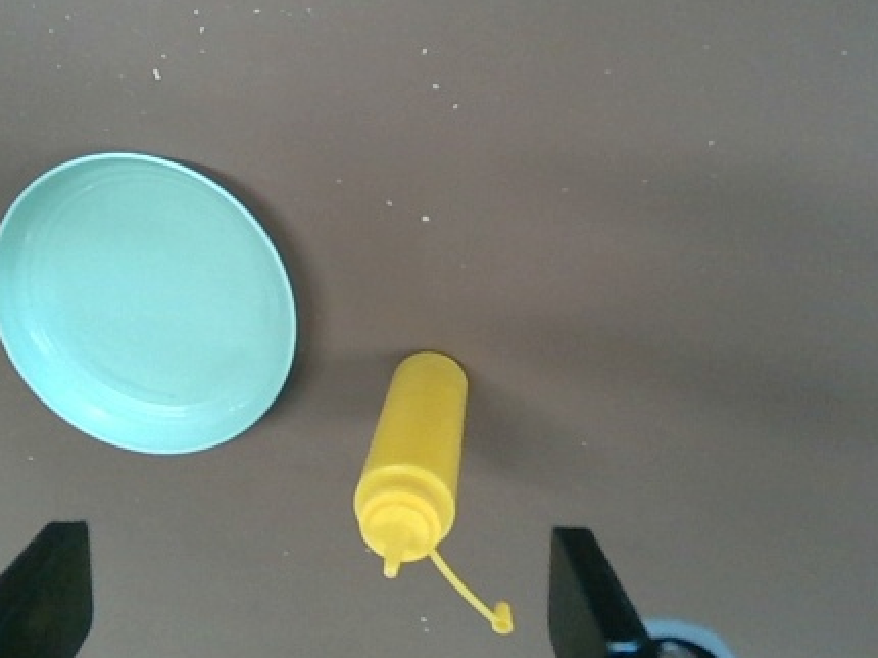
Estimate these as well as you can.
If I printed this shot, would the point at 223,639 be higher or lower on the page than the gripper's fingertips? lower
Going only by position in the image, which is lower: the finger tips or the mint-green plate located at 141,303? the finger tips
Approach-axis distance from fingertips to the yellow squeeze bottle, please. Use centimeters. 18 centimeters
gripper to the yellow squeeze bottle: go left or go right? right
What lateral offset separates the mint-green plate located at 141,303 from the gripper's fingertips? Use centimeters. left by 14 centimeters
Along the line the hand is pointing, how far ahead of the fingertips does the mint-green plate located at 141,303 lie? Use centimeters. 34 centimeters
